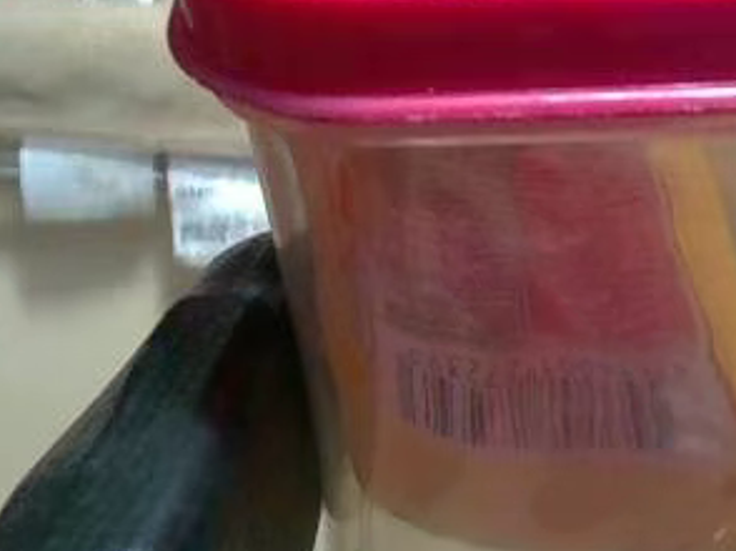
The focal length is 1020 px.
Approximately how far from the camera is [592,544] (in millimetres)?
95

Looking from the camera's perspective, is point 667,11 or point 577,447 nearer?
point 667,11

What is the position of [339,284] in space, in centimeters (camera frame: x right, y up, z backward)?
(-0.2, -0.1, -7.3)

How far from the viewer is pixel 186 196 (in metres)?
0.62

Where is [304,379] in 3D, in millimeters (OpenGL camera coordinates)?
(-5, -8, -88)

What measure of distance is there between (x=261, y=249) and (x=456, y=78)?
40 millimetres

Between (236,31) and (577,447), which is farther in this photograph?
(577,447)

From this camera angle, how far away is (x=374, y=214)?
6.8 centimetres

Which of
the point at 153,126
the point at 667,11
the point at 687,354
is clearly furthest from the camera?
the point at 153,126

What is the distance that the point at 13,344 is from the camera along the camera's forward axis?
2.221 feet

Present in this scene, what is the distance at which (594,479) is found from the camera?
89 millimetres

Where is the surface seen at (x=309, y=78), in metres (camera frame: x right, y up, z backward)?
(-0.003, 0.011, -0.058)

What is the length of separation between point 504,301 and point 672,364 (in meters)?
0.01

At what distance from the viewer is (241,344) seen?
0.08m

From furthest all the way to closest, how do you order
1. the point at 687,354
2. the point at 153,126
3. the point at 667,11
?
1. the point at 153,126
2. the point at 687,354
3. the point at 667,11

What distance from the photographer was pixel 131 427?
0.07 metres

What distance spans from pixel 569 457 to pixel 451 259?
26 mm

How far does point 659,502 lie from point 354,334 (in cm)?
3.4

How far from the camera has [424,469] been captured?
8.8 cm

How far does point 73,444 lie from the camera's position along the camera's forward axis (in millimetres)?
69

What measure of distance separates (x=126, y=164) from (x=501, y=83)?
0.57 m
